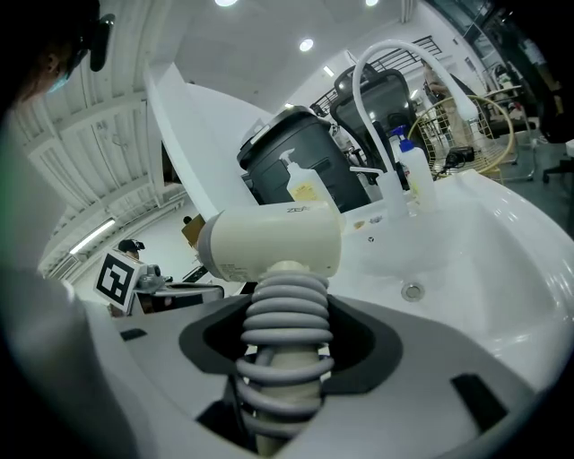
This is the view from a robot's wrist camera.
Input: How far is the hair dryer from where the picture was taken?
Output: Approximately 10.5 centimetres.
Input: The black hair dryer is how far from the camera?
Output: Not visible.
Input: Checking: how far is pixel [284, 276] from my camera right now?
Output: Approximately 9.1 centimetres.
